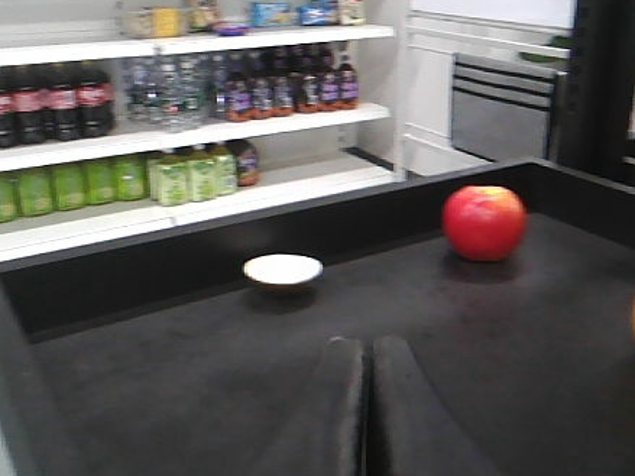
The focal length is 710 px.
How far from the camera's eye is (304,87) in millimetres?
2647

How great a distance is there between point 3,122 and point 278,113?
0.90 m

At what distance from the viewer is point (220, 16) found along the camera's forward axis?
2.66m

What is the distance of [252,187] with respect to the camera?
107.12 inches

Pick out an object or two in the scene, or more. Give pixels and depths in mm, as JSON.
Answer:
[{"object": "lone apple", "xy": [483, 222], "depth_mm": 814}]

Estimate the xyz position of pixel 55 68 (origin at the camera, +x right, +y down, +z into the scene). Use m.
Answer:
(-0.817, -0.534, 2.308)

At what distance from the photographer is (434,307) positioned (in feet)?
2.46

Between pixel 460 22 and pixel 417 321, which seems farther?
pixel 460 22

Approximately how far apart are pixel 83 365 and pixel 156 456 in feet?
0.51

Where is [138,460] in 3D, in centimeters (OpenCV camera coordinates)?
(-13.0, 16.3, 54.4)

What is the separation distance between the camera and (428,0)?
2.24 meters

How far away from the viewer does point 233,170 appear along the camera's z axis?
8.551 feet

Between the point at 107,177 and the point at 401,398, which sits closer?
the point at 401,398

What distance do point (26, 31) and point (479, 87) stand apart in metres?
1.49

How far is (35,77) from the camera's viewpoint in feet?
7.49

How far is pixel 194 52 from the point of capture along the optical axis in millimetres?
2484

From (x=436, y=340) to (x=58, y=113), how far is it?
1.92m

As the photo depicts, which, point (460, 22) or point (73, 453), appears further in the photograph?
point (460, 22)
